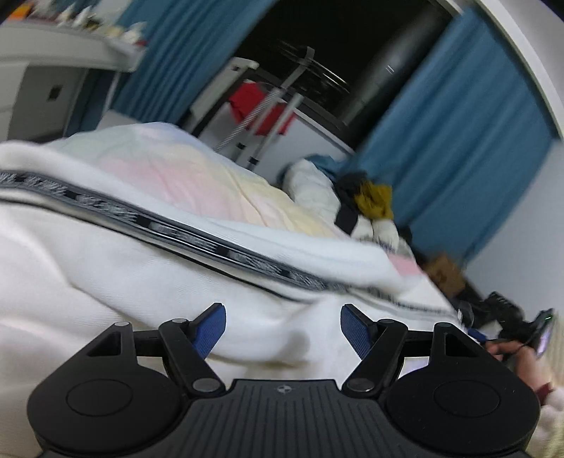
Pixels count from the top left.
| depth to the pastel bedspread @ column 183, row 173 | 34.7cm |
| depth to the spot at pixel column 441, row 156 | 154.6cm |
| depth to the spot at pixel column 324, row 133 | 151.8cm |
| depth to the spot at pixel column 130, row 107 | 130.8cm |
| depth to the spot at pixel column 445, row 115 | 140.3cm |
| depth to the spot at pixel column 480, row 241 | 185.8cm |
